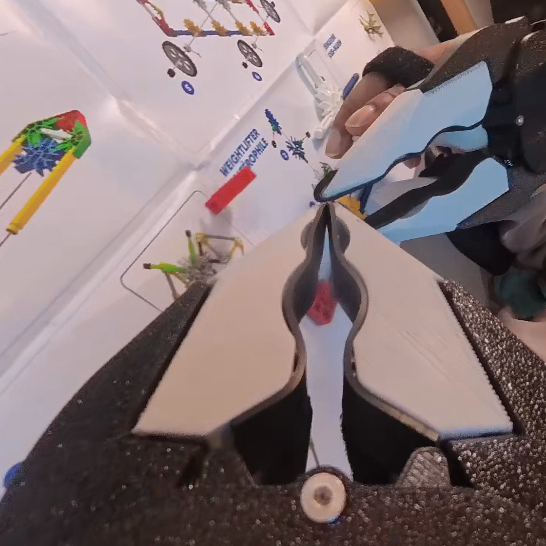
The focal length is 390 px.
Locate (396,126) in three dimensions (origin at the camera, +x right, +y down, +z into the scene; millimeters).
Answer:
(55, -64, 160)

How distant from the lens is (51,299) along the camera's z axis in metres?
0.126

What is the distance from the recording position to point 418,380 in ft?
0.231

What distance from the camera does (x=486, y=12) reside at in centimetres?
75.4

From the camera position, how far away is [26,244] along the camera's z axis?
12.6 cm

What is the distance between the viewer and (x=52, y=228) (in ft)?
0.432

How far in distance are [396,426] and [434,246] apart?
30.3cm

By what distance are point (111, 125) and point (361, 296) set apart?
11.9 cm

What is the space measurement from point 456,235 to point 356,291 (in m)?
0.315

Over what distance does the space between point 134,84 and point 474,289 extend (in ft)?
1.142

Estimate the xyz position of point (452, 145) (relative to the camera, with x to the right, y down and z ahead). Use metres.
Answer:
(0.105, -0.074, 0.208)

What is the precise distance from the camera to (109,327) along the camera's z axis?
0.134 metres

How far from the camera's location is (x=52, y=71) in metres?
0.146

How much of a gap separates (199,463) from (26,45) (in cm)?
14.9

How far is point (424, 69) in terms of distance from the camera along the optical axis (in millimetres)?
182

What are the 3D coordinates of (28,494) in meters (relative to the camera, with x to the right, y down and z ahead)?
(-0.033, 0.031, 0.065)

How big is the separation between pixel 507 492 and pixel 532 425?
0.044 ft

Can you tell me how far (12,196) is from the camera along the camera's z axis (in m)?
0.127
